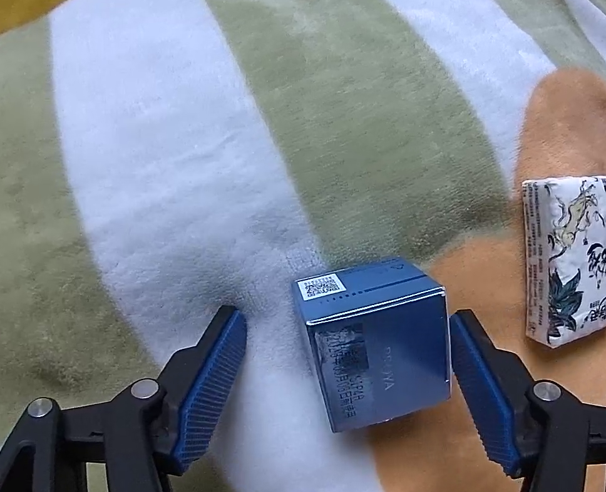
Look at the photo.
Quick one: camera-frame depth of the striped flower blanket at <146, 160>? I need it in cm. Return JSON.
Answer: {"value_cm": 10.6}
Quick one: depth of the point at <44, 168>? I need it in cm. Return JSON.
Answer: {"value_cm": 9.9}
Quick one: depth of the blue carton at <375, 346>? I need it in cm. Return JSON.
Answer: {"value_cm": 9.0}
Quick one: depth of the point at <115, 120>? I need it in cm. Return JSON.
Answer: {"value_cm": 10.6}
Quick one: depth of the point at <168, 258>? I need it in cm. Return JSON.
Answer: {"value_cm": 10.4}
